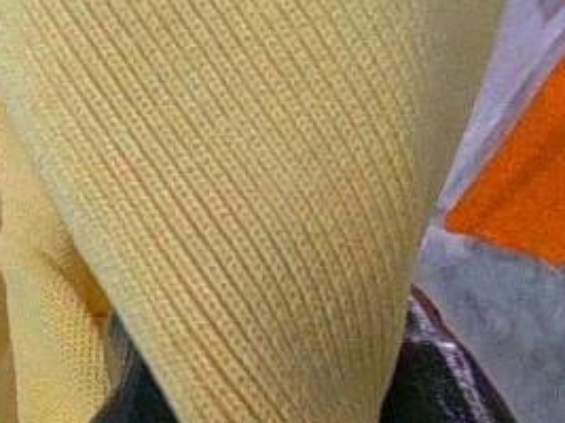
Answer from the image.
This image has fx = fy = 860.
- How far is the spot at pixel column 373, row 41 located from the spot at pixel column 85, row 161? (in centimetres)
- Around 2.3 cm, point to point.
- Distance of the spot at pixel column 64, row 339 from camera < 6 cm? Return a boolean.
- False
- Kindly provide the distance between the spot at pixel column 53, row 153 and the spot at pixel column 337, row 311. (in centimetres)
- My estimate is 2.3 cm.
